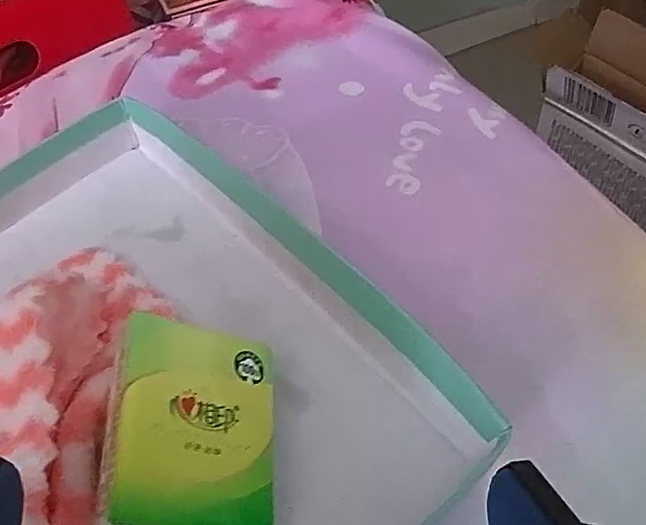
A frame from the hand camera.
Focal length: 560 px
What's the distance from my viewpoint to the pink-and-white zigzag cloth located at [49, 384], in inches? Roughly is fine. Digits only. 6
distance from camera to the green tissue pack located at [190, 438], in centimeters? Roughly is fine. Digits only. 14
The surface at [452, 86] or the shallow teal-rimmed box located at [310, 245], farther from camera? surface at [452, 86]
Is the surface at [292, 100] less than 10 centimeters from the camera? No.
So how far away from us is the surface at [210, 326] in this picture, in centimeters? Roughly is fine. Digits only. 20
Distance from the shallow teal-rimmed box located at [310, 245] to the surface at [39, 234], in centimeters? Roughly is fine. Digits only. 14
